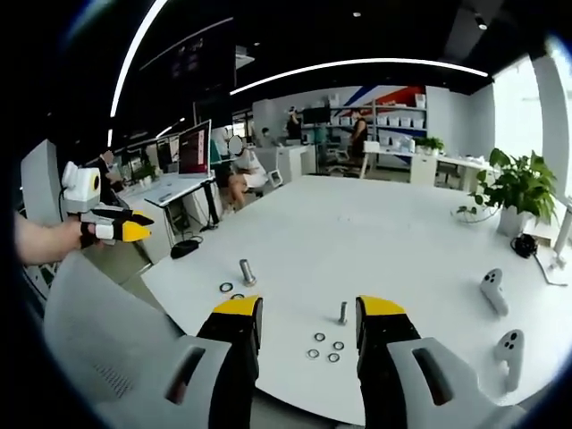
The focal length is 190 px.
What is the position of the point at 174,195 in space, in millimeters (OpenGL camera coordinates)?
(-470, 76, -591)

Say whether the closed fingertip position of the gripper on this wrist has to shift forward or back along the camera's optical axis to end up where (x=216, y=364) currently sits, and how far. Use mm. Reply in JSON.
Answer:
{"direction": "back", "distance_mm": 84}

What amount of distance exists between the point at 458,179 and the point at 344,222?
4392mm

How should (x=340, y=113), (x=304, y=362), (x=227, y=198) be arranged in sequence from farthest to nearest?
1. (x=340, y=113)
2. (x=227, y=198)
3. (x=304, y=362)

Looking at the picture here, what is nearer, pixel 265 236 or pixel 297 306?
pixel 297 306

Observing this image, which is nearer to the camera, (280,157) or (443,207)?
(443,207)

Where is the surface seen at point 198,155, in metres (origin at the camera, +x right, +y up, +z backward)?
(-0.449, 0.268, -0.719)

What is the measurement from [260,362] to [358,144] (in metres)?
4.54

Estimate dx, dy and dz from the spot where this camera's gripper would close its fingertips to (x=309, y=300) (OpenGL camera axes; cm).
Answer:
(0.7, -11.7, -22.8)

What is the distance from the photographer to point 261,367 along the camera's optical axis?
0.728ft

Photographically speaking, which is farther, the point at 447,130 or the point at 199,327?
the point at 447,130

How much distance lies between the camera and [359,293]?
1.171ft

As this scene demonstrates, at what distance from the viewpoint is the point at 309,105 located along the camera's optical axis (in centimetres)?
556.6

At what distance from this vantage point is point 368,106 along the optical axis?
475.0cm

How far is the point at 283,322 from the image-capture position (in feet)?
1.02

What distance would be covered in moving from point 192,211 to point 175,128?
423.4 cm

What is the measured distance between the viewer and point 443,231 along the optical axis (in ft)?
1.70

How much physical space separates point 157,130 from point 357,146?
5.94m

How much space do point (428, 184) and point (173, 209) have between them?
155.43 inches

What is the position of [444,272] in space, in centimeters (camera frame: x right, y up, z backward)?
(35.9, -14.1, -35.6)

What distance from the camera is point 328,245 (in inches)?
20.98

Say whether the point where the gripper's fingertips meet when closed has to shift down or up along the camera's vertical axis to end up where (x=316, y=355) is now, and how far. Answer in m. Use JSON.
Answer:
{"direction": "down", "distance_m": 0.168}

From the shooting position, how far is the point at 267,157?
12.165 feet

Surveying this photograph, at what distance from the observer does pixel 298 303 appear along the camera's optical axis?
0.35m

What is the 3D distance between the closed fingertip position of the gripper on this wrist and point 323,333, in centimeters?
21.6

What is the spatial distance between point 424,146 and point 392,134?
2.27 metres

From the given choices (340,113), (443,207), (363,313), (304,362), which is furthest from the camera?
(340,113)
